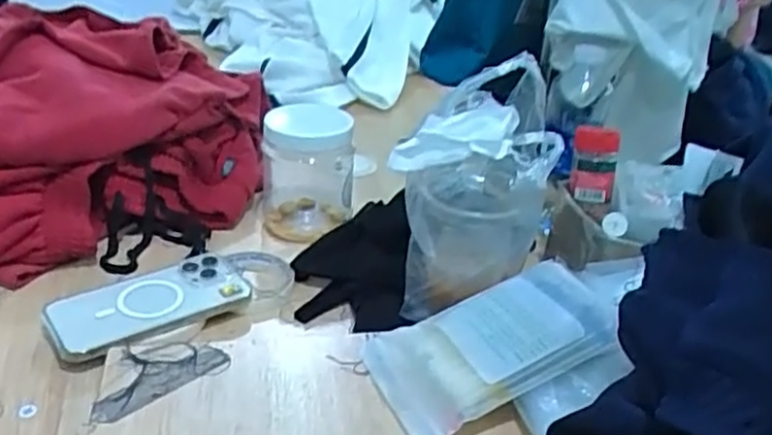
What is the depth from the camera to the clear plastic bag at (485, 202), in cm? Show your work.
Edges: (526, 53), (405, 318)
Actual size across the view ≈ 24.2 cm
Size in pixels = √((526 − 405)² + (318 − 53)²) = 291 px
Focal length ≈ 720 px
Depth = focal length × actual size ÷ size in pixels = 720 × 24.2 ÷ 291 = 59.9 cm
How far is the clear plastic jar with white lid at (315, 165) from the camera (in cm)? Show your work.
Edges: (308, 103), (308, 243)
Actual size across the view ≈ 15.3 cm
Size in pixels = 243 − 103 = 140 px
Depth = focal length × actual size ÷ size in pixels = 720 × 15.3 ÷ 140 = 78.7 cm
